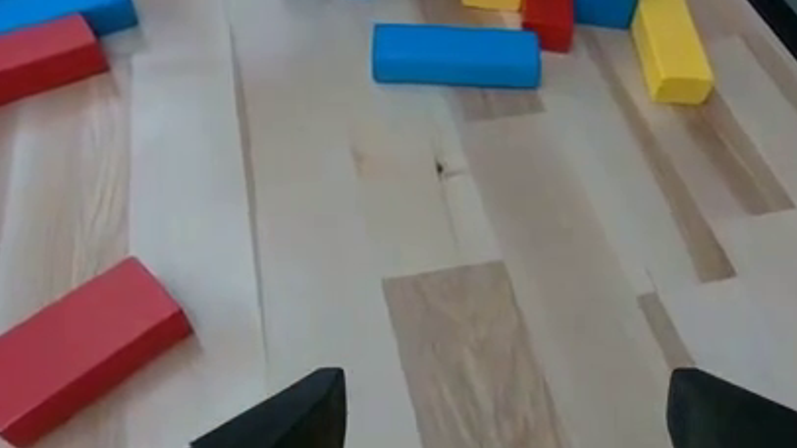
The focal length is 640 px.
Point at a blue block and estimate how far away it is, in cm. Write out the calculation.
Position in the image: (450, 56)
Edge pixels: (371, 52), (538, 60)
Span in pixels = √((538 − 371)² + (60 − 52)²) = 167 px
Physical span ≈ 7.4 cm
Distance from the camera = focal length × physical span / span in pixels = 640 × 7.4 / 167 = 28.4 cm
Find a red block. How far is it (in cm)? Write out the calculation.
Position in the image: (44, 370)
Edge pixels: (45, 307), (102, 394)
Span in pixels = √((102 − 45)² + (394 − 307)²) = 104 px
Physical span ≈ 3.3 cm
Distance from the camera = focal length × physical span / span in pixels = 640 × 3.3 / 104 = 20.3 cm
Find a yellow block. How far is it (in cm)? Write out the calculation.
Position in the image: (664, 30)
Edge pixels: (639, 52), (698, 35)
Span in pixels = √((698 − 639)² + (52 − 35)²) = 61 px
Physical span ≈ 2.9 cm
Distance from the camera = focal length × physical span / span in pixels = 640 × 2.9 / 61 = 30.4 cm
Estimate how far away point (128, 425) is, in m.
0.20
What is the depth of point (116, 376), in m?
0.20
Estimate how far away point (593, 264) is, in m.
0.24
